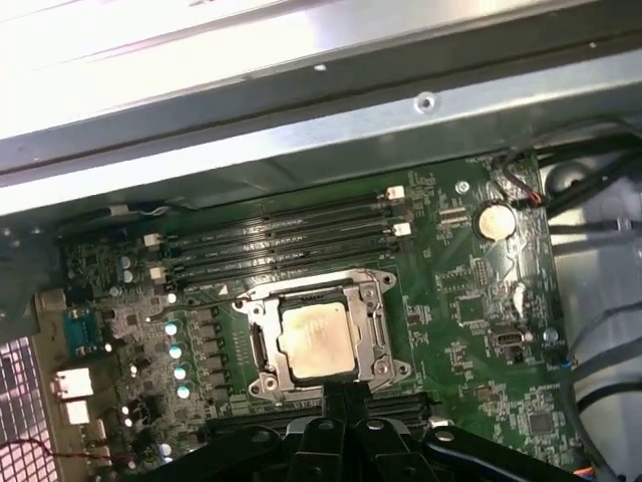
- What is the distance between the camera and pixel (48, 294) in metres? Number only.
= 0.242
- Nearer to camera: pixel (142, 39), or pixel (214, 152)?
= pixel (214, 152)
- Has pixel (237, 345) got more than 0.1 metres of space between it and the camera? Return a boolean.
= True
- Estimate the real-world distance between pixel (142, 39) and pixel (237, 345). (Unit: metres) Number only.
= 0.220
- How far from pixel (206, 107) is pixel (48, 294) in metres? Number only.
= 0.213
